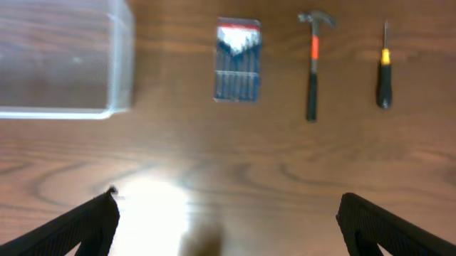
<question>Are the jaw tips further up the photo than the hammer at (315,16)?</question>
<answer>No.</answer>
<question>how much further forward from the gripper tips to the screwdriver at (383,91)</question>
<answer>31.1 cm from the fingertips.</answer>
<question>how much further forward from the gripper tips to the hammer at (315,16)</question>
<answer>35.9 cm from the fingertips.</answer>
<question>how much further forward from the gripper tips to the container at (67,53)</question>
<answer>30.4 cm from the fingertips.</answer>
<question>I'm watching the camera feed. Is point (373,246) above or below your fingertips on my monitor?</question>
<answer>Point (373,246) appears below the fingertips in the image.</answer>
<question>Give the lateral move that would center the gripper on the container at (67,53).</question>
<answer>I'd say 25.3 cm left.</answer>
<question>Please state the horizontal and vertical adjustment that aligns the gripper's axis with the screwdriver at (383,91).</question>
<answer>Move the gripper 26.6 cm right and 3.6 cm down.</answer>
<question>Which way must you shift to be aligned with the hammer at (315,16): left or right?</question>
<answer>The answer is right.</answer>
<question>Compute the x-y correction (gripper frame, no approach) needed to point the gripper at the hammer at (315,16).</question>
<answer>To line the gripper up with the hammer at (315,16) in its own frame, it should move 14.9 cm right and 8.0 cm up.</answer>
